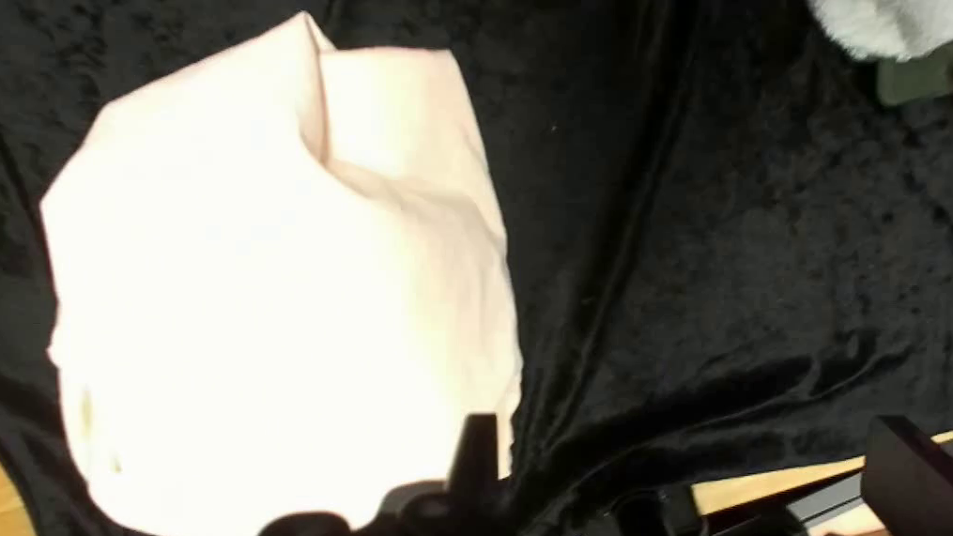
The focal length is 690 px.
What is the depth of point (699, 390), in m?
0.415
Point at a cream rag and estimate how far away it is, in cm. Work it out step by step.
Position in the image: (269, 309)
Edges: (57, 311), (505, 243)
Apparent size = √((505 - 57)² + (311 - 243)²) = 453 px
Actual size ≈ 20.8 cm
Depth = focal length × actual size / apparent size = 690 × 20.8 / 453 = 31.7 cm
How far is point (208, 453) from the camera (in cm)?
32.9
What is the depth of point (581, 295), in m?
0.382
